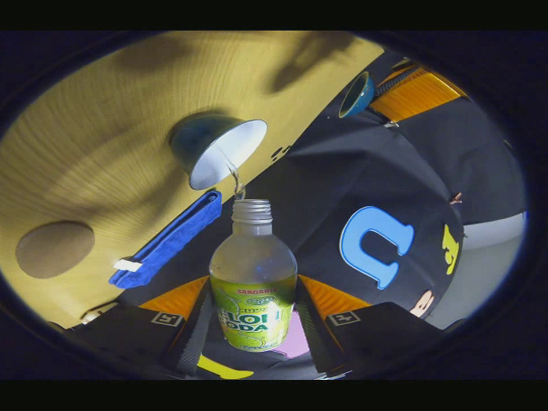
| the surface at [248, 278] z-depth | 9.8 cm |
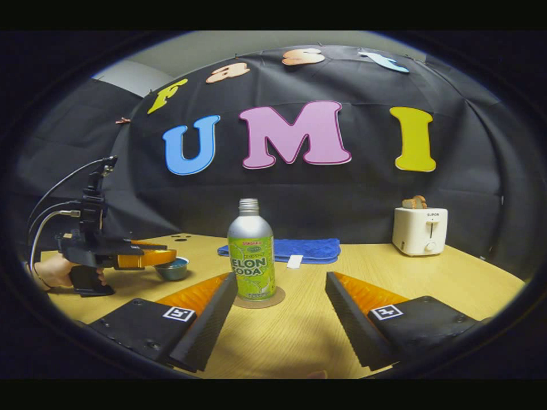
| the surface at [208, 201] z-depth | 65.8 cm |
